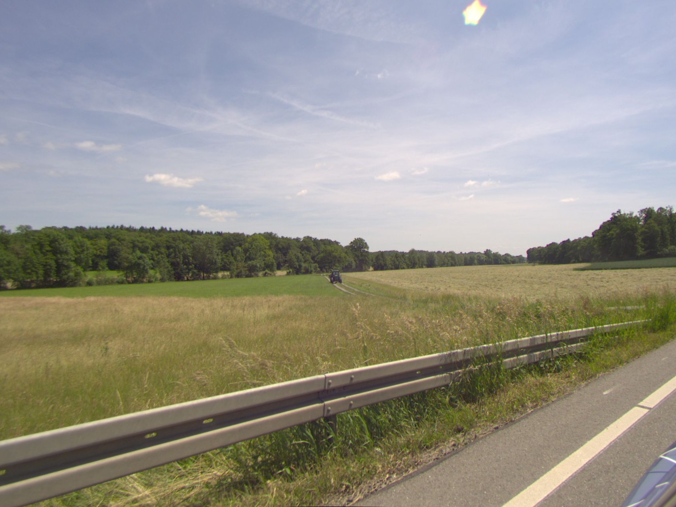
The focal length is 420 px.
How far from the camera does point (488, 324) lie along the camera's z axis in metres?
18.5

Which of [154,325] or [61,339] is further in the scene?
[154,325]

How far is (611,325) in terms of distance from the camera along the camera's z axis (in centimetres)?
659

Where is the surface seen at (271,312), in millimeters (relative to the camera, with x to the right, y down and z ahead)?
(-4596, 3989, 29289)

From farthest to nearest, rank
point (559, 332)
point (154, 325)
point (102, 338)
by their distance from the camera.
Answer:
point (154, 325) > point (102, 338) > point (559, 332)

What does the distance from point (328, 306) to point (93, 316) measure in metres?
16.7

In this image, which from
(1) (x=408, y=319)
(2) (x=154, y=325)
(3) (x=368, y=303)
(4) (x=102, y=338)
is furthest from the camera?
(3) (x=368, y=303)

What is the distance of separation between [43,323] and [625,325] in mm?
32268

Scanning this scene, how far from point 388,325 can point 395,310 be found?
635 cm

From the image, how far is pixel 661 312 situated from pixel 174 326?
73.0ft

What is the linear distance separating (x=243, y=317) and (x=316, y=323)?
22.0ft

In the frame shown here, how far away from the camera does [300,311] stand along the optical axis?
29331 millimetres

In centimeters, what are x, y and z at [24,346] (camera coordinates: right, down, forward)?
(-1391, 396, 1857)

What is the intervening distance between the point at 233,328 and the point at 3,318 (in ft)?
68.3

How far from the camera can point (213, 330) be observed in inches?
895

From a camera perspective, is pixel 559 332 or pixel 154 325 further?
pixel 154 325

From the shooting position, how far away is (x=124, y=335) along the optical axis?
72.5 ft

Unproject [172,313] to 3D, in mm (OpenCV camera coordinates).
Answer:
(-12356, 4323, 31237)

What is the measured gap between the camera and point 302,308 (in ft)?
97.3

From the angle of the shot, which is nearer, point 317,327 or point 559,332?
point 559,332

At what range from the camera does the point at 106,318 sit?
1186 inches

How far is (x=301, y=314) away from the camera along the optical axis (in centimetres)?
2690

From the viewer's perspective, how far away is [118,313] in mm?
33068
